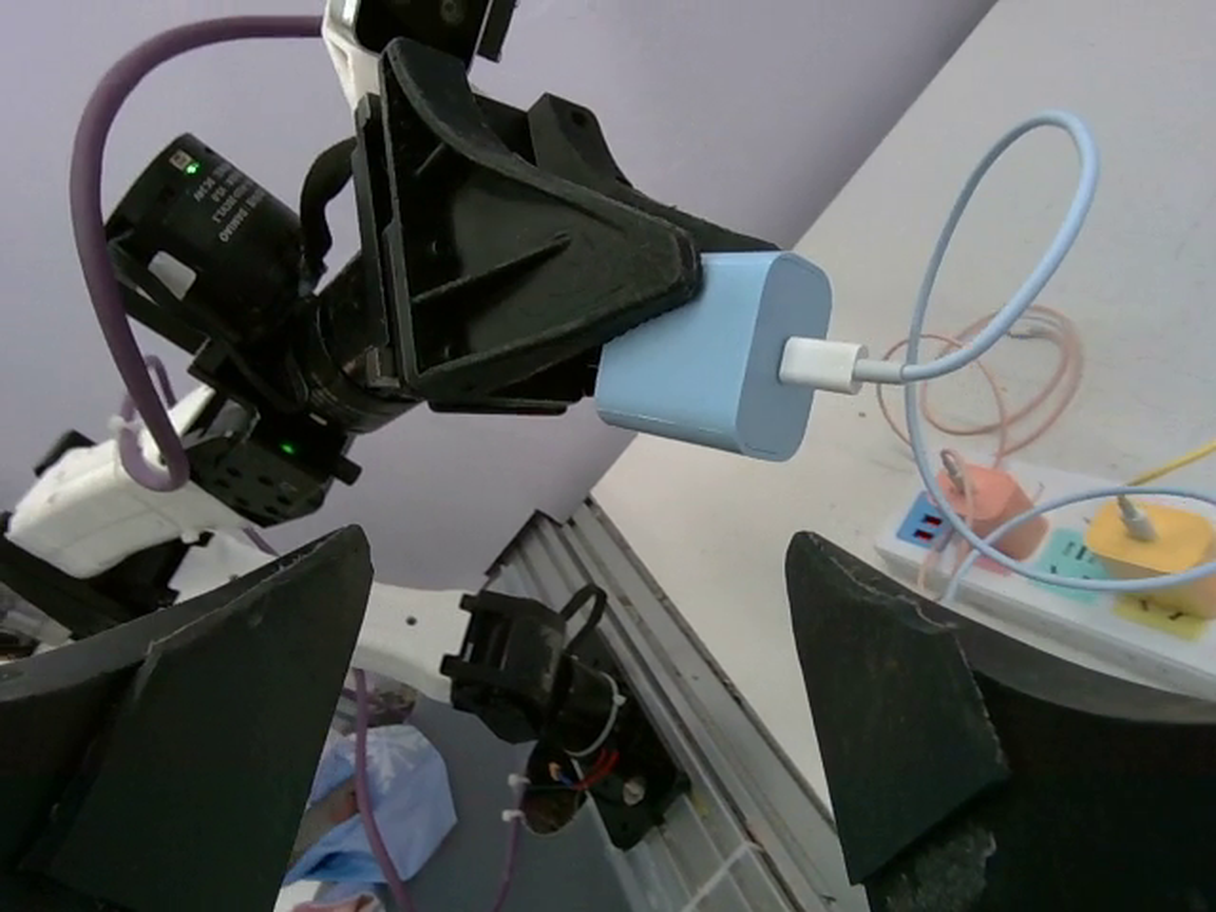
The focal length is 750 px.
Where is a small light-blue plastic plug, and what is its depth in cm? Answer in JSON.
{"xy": [690, 379], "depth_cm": 15.5}
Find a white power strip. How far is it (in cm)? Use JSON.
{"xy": [1137, 641], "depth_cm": 31.9}
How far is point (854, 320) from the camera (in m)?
0.639
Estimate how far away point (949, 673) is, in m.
0.083
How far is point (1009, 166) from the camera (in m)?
0.599
